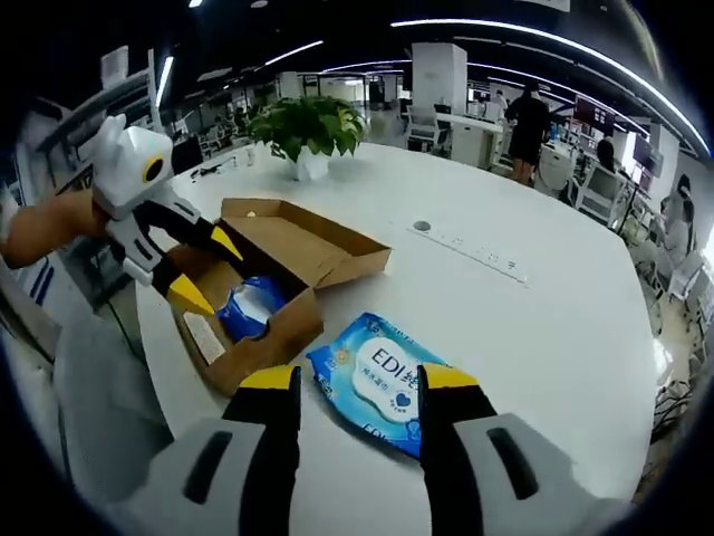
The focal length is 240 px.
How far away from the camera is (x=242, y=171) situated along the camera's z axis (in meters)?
0.95

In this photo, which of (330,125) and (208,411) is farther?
(330,125)

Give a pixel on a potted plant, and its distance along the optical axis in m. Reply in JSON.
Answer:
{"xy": [307, 130], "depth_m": 0.598}

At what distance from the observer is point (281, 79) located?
4786 millimetres

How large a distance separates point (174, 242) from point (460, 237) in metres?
0.75

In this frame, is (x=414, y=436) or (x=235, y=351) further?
(x=235, y=351)

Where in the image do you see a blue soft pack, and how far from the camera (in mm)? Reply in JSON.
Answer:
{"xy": [248, 307], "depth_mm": 278}

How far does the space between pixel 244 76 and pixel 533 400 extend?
296.03 inches

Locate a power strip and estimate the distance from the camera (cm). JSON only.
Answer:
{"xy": [470, 248], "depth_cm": 44.0}

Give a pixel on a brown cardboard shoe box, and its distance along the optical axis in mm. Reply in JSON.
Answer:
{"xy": [293, 315], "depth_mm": 250}

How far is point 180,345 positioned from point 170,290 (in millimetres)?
220

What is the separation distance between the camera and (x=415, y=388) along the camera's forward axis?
0.21 metres

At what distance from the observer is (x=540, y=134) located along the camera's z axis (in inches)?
63.65

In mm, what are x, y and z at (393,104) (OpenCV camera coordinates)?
(876, -3952, 4798)

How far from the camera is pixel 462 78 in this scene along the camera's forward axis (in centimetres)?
376.3

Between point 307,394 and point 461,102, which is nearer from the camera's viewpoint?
point 307,394

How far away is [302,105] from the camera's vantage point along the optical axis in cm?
55.2

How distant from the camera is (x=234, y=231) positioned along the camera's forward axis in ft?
1.22

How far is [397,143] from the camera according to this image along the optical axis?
406.7 centimetres

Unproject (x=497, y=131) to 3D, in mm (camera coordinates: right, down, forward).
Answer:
(1778, -1699, 2260)

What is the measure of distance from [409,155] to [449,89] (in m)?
4.72
